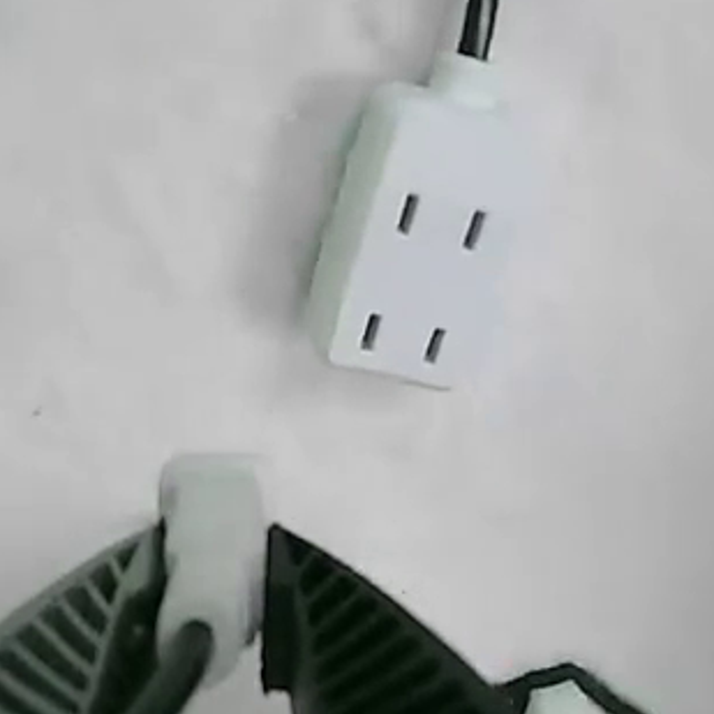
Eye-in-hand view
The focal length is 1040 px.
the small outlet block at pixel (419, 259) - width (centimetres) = 3
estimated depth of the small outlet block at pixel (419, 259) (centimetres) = 18
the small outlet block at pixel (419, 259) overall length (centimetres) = 6
